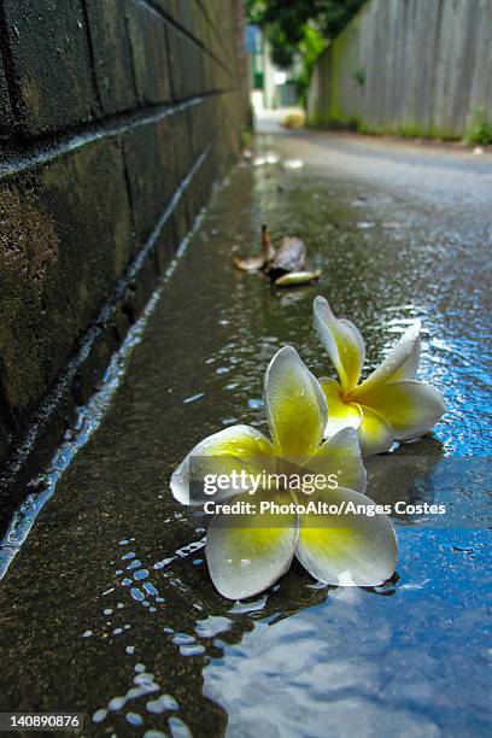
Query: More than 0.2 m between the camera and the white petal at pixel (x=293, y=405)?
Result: Yep
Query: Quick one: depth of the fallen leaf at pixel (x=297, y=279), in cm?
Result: Estimated at 57.9 cm.
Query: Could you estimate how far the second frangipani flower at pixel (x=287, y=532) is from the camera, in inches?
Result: Close to 10.8 in.
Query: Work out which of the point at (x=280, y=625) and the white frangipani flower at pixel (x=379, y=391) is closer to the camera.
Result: Looks like the point at (x=280, y=625).
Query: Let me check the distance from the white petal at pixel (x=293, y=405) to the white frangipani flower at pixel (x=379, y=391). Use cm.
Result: Roughly 6.2 cm in a straight line.
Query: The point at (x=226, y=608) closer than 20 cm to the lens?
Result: Nope
